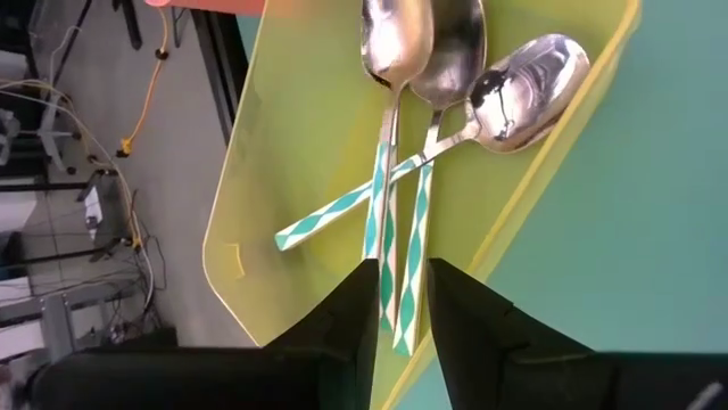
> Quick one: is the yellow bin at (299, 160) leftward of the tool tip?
yes
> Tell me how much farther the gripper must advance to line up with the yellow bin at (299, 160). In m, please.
roughly 0.106 metres
